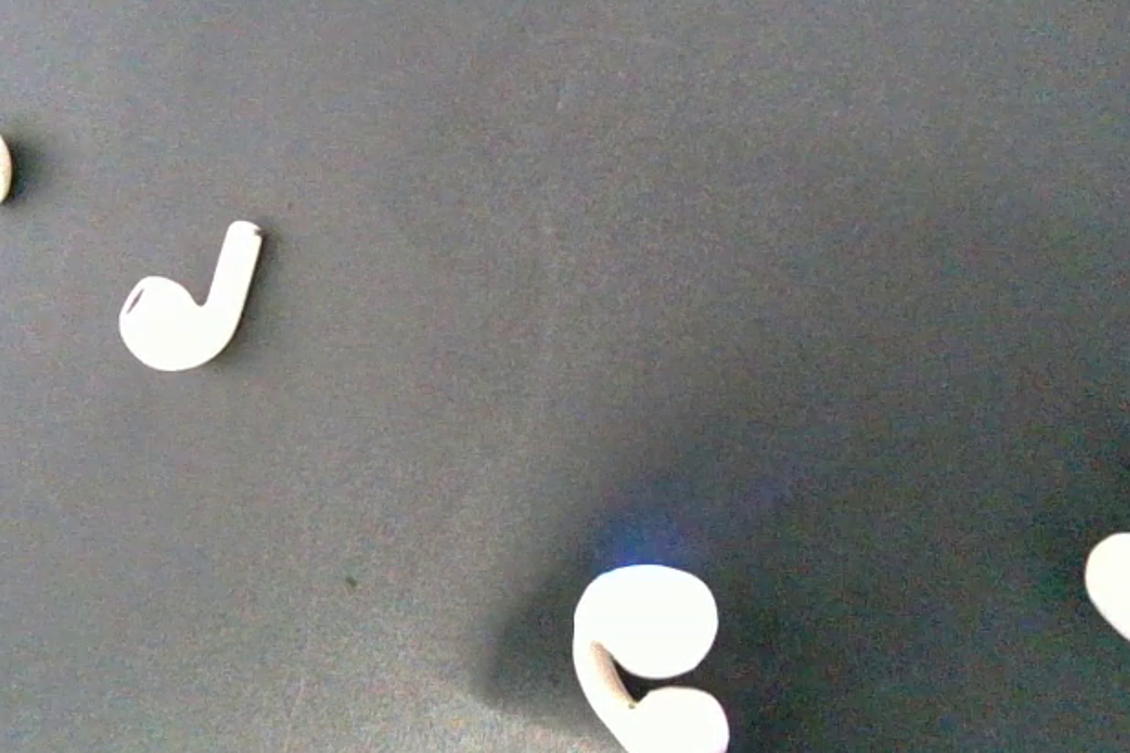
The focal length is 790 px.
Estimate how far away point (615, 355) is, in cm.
12.3
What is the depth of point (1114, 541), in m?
0.092
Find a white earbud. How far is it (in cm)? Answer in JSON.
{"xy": [178, 333], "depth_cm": 14.4}
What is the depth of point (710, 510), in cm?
11.6
